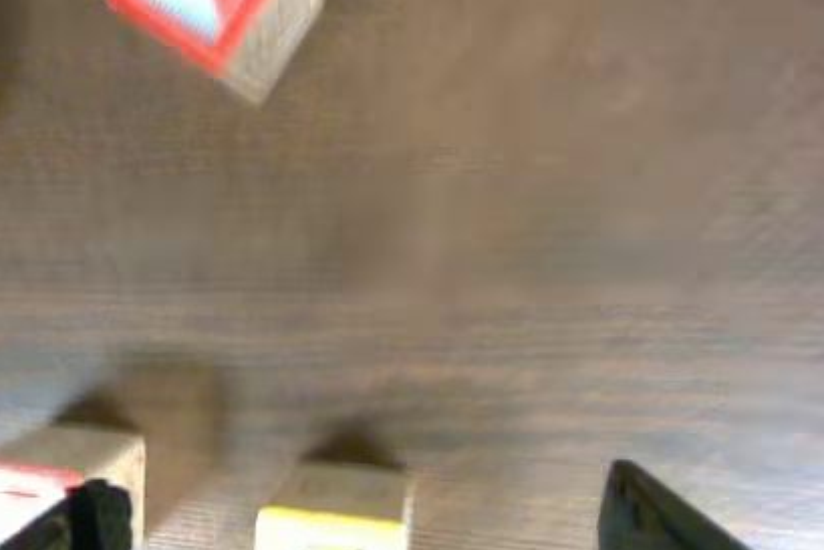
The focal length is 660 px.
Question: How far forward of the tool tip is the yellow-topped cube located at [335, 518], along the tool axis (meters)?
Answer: Something like 0.027 m.

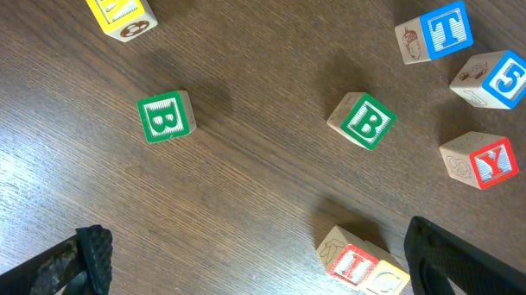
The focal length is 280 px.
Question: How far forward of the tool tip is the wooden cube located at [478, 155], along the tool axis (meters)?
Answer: Something like 0.104 m.

